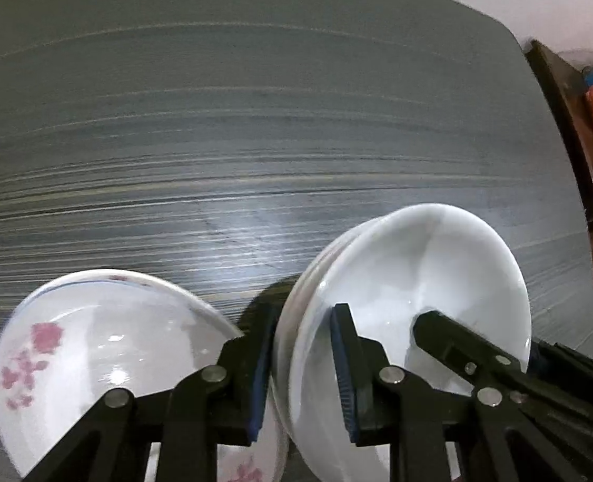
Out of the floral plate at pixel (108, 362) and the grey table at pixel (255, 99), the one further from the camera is the grey table.
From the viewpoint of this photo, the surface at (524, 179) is 30.8 cm away.
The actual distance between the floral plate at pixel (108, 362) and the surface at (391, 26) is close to 41.3 cm.
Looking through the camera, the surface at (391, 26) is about 29.7 cm away.
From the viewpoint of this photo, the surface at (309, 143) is 23.8 cm away.
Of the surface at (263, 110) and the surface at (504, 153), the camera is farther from the surface at (504, 153).
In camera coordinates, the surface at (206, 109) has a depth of 22.1 cm.
